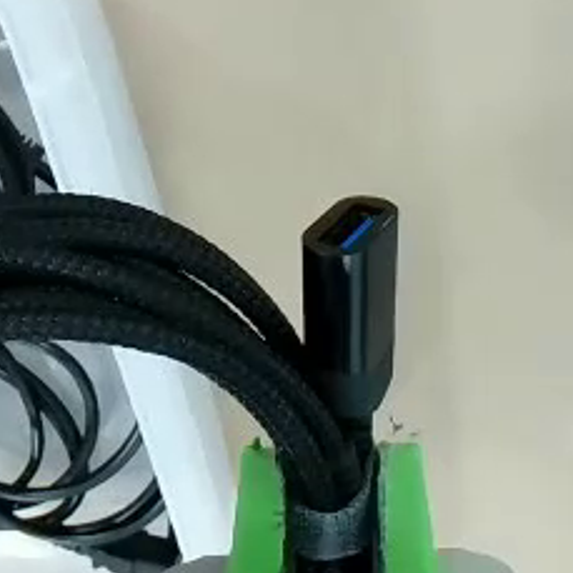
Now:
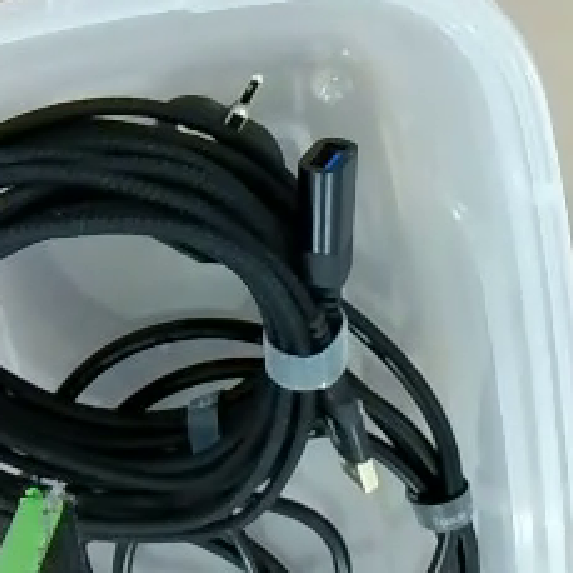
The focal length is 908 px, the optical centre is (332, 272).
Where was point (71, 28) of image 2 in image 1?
out of view
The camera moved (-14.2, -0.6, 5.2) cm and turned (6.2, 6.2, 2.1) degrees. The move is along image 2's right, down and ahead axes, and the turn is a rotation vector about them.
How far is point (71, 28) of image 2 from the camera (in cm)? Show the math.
Match in image 1: out of view, so can't triangulate
Depth by eye ≈ 15.7 cm
